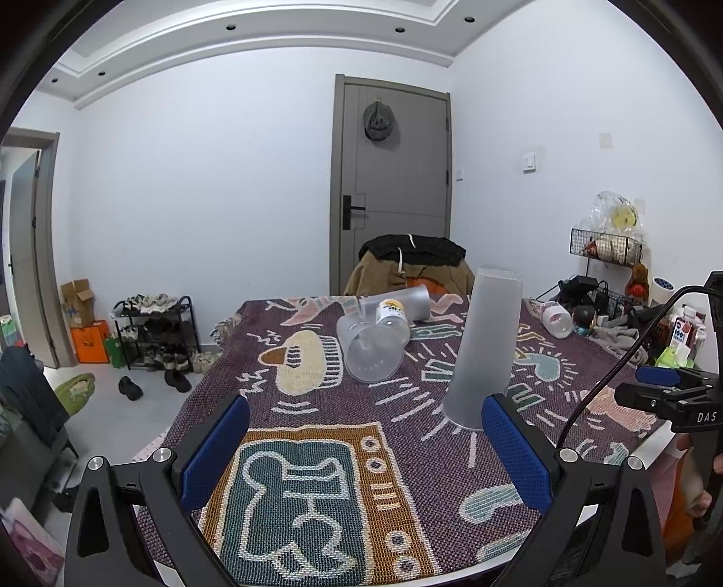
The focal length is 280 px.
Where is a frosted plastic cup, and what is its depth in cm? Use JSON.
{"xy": [373, 349], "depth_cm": 38.7}
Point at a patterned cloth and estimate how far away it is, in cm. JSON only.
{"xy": [350, 482], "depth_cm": 22.8}
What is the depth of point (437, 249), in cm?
127.7
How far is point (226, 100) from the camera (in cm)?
134.1
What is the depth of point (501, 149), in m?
1.256
